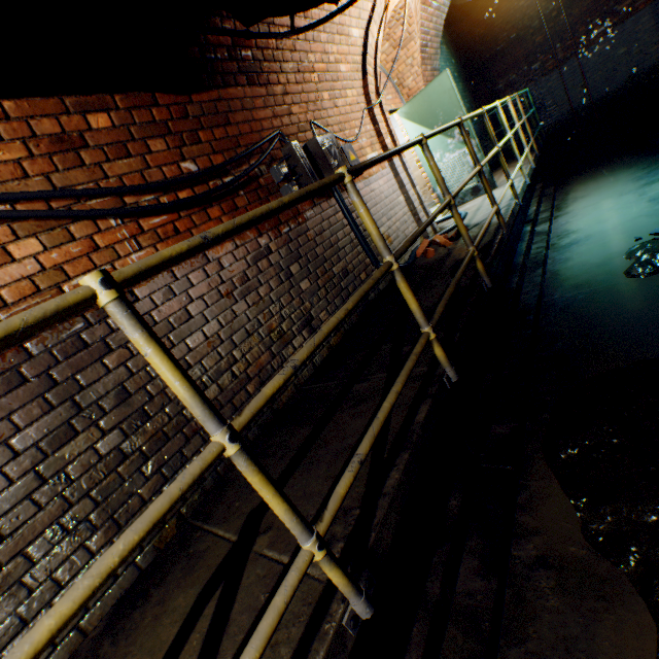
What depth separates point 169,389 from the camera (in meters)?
2.17

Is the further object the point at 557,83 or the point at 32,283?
the point at 557,83

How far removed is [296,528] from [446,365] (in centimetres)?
129

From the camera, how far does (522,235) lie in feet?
17.3

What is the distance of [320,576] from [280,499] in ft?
1.65

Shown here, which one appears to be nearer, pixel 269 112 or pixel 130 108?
pixel 130 108

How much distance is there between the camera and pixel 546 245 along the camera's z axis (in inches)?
195

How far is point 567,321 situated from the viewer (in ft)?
10.9

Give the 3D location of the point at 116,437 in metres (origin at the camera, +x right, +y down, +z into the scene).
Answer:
(-1.24, 0.63, 1.92)

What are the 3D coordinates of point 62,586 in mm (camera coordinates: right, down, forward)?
(-1319, 1269, 1627)

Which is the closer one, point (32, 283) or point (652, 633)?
point (652, 633)

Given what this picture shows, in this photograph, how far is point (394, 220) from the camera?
488cm

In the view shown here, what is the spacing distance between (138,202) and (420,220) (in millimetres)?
4223

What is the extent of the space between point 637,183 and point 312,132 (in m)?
5.38

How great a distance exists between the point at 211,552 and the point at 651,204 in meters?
6.36

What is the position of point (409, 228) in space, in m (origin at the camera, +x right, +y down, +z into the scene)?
(1.25, -1.59, 5.16)

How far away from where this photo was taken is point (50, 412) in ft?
5.68

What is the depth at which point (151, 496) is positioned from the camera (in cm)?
197

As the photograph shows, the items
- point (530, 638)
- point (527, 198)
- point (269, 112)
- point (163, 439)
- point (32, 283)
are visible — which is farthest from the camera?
point (527, 198)

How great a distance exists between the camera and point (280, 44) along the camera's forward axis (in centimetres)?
330

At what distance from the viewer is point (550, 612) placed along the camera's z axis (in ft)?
5.15

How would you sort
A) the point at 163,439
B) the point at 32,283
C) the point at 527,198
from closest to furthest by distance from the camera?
the point at 32,283, the point at 163,439, the point at 527,198

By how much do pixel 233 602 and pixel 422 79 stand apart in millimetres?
8098
